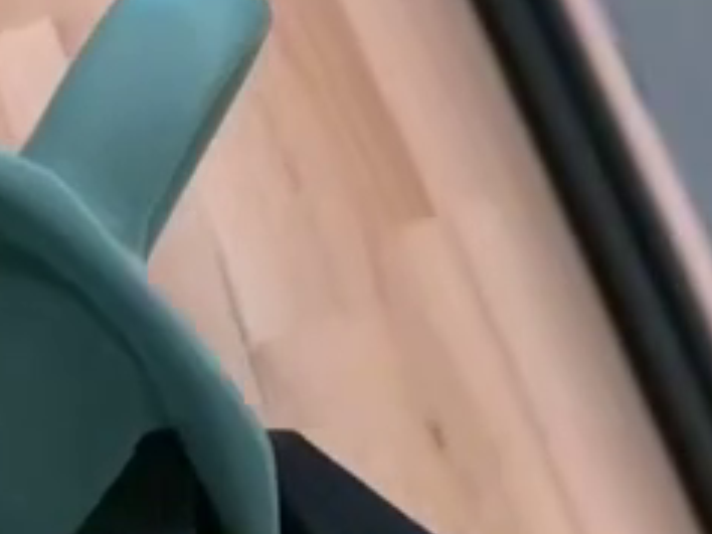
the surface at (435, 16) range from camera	0.342 m
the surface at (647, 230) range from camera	0.324 m
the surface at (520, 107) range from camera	0.341 m
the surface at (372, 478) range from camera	0.304 m
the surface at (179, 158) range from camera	0.098 m
